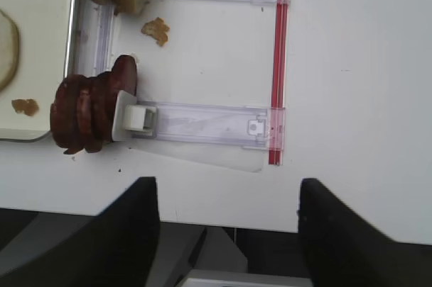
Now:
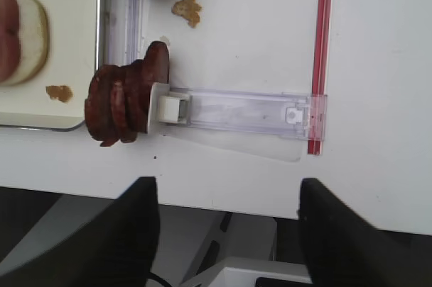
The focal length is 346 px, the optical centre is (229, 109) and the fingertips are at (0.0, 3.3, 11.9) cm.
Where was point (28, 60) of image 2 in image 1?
out of view
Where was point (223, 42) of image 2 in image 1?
[189, 60]
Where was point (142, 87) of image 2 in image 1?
[109, 95]
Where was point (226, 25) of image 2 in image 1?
[192, 44]
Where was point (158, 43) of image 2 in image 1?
[126, 56]
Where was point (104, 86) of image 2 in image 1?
[71, 92]
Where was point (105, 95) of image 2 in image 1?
[72, 102]
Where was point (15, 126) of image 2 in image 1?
out of view
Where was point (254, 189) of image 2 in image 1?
[218, 200]
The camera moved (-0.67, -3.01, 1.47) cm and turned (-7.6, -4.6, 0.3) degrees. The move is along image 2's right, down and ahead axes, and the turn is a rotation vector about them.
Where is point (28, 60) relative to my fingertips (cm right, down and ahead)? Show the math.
Match in image 1: out of view, so can't triangulate
Depth ≈ 30.7 cm
Right of the camera = (x - centre x) × depth / focal length = (28 - 229) × 30.7 / 346 = -17.8 cm
Down from the camera = (y - centre y) × depth / focal length = (60 - 109) × 30.7 / 346 = -4.3 cm
Offset = (right, down, depth) - fingertips = (-17.8, -4.3, 30.7) - (0.0, 3.3, 11.9) = (-17.8, -7.6, 18.8) cm
If I closed now, would that point be between the fingertips? no
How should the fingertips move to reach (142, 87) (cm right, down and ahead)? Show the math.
Match in image 1: (109, 95)
Lens distortion: small
Without the rotation = (109, 95) rotated by (7.6, 4.6, -0.3) degrees = (138, 50)
Disparity in y = 50 - 87 = -37 px
Pixels from centre = 50 - 109 = -59 px
Depth = (focal length × move down - pixels from centre × move ahead) / disparity = (346 × (-3.01) - (-59) × 1.47) / (-37) = (-1041.46 - (-86.73)) / (-37) = -954.73 / (-37) = 25.8 cm
Right of the camera = (x - centre x) × depth / focal length = (142 - 229) × 25.8 / 346 = -6.5 cm
Down from the camera = (y - centre y) × depth / focal length = (87 - 109) × 25.8 / 346 = -1.6 cm
Offset = (right, down, depth) - fingertips = (-6.5, -1.6, 25.8) - (0.0, 3.3, 11.9) = (-6.5, -4.9, 13.9) cm
If I closed now, would that point be between the fingertips? no
